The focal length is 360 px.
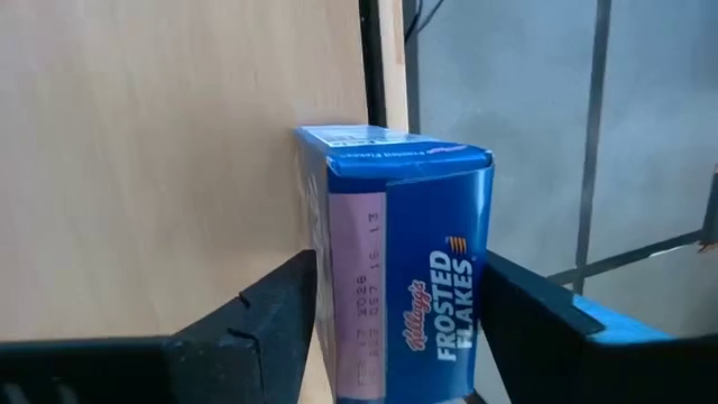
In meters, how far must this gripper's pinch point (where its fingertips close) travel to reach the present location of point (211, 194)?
0.117

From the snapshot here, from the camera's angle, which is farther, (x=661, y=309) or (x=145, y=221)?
(x=661, y=309)

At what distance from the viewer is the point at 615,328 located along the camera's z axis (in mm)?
61

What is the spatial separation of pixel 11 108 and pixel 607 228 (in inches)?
83.48

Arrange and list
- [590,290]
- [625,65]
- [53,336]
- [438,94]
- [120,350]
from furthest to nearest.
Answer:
1. [590,290]
2. [625,65]
3. [438,94]
4. [53,336]
5. [120,350]

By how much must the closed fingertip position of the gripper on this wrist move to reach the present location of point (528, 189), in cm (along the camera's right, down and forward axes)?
(67.2, -7.3, 139.7)

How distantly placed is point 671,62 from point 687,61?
0.362 ft

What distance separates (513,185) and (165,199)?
1.472 metres

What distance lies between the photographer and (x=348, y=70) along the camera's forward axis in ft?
0.632

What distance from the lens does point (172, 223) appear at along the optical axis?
0.588 feet

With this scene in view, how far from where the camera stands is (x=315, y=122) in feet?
0.634

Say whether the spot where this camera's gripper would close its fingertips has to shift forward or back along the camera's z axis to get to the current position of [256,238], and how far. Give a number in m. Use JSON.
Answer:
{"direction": "forward", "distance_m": 0.087}

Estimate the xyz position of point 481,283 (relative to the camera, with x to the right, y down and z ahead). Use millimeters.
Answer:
(31, 21, 95)

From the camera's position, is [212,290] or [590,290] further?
[590,290]

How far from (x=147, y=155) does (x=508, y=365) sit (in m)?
0.170

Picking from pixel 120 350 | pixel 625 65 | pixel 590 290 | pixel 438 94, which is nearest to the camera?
pixel 120 350

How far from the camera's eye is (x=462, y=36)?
1217 millimetres

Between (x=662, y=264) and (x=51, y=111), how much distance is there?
2666 mm

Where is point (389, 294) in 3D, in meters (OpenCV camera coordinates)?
(0.006, 0.022, 0.088)

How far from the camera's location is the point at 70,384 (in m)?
0.037

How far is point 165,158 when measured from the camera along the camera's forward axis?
0.171 meters

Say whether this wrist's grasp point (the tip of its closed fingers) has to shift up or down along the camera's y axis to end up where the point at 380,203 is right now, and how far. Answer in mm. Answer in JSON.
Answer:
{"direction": "up", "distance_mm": 18}

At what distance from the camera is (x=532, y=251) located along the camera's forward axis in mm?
1611

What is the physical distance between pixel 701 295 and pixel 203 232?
3.123 meters

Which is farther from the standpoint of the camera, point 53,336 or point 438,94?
point 438,94

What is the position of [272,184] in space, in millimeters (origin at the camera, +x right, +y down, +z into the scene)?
(-49, -9, 193)

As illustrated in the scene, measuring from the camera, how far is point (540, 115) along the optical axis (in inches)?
56.27
